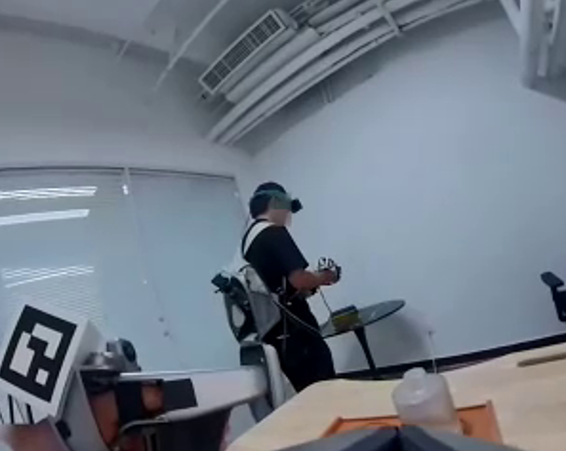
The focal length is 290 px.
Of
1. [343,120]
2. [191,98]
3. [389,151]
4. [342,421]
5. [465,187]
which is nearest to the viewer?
[342,421]

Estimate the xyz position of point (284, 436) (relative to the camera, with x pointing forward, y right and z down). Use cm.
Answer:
(55.1, -2.8, 45.8)

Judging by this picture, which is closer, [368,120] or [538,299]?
[538,299]

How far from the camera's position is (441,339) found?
6.247ft

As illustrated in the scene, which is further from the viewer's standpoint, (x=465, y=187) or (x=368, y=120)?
(x=368, y=120)

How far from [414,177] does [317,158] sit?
37.36 inches

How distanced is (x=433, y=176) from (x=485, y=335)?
1317 millimetres

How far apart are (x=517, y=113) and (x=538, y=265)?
112.5cm

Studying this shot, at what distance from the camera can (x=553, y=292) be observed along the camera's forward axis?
3.570 ft

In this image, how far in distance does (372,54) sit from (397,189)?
1.268m

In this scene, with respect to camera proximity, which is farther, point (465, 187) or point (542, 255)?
point (465, 187)

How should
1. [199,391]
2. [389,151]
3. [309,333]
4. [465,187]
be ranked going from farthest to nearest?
1. [389,151]
2. [465,187]
3. [309,333]
4. [199,391]

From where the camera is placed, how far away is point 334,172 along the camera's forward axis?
8.445 feet

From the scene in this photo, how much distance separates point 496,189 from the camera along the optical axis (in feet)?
5.428

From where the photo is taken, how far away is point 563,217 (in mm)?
1320

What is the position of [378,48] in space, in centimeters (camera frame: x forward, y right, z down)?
(234.4, 71.1, -159.3)

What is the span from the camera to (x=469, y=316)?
1.753 m

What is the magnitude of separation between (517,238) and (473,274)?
0.422 meters

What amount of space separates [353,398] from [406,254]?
171.0 centimetres

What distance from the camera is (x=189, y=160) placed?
2.770m

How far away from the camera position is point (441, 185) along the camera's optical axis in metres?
1.937

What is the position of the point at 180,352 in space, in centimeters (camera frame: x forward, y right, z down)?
(208.3, -80.2, 88.8)

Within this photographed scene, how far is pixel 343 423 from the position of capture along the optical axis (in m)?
0.375
